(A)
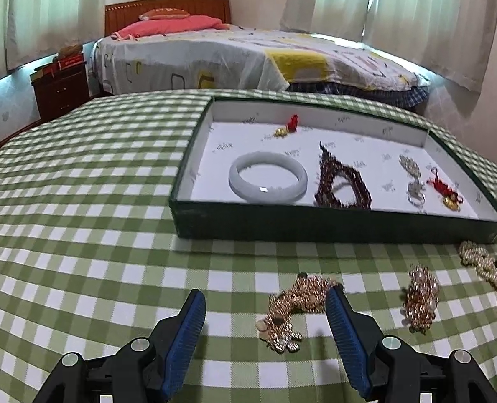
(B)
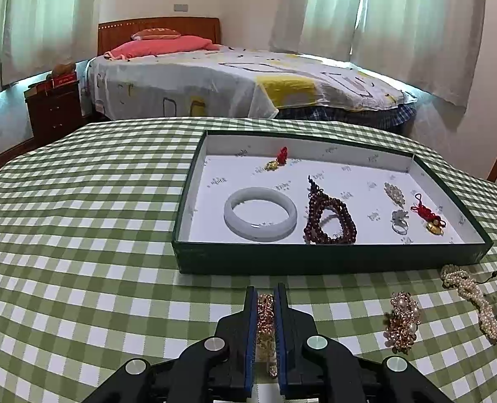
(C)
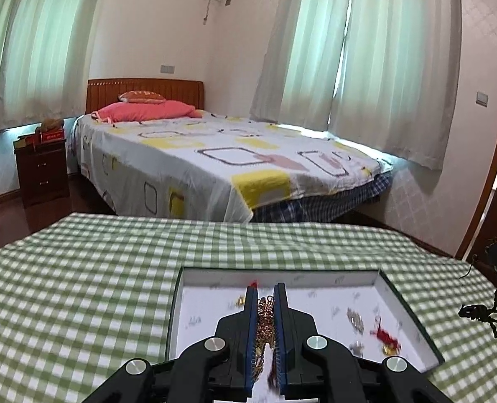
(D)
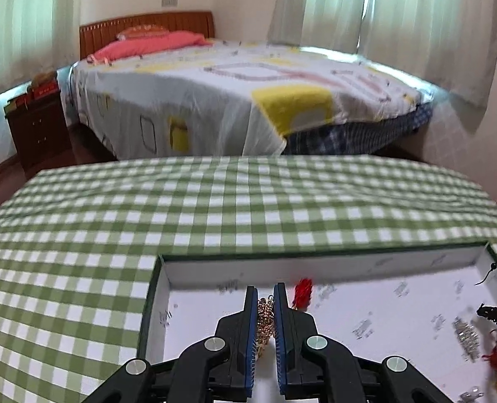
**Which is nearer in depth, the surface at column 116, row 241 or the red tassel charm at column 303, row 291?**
The red tassel charm at column 303, row 291

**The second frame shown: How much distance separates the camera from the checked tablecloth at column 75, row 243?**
20.1cm

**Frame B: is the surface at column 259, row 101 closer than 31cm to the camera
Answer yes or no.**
No

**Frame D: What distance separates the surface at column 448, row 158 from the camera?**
127.3cm

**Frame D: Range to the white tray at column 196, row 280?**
18.5cm

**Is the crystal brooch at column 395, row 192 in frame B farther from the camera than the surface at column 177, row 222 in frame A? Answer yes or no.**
Yes

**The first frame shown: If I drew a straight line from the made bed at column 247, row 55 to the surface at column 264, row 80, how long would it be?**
9.0cm

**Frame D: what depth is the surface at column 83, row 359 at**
13.2cm

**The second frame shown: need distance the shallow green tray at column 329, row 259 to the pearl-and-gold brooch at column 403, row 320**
7.3cm

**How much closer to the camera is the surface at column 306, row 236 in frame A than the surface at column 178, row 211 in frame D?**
9.1cm

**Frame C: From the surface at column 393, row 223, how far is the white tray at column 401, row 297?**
160.1cm

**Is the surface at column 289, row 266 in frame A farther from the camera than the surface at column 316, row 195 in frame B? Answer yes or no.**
No

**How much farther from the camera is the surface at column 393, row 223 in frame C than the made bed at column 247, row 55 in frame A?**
113.0cm

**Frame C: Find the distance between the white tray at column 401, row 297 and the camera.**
32.4cm

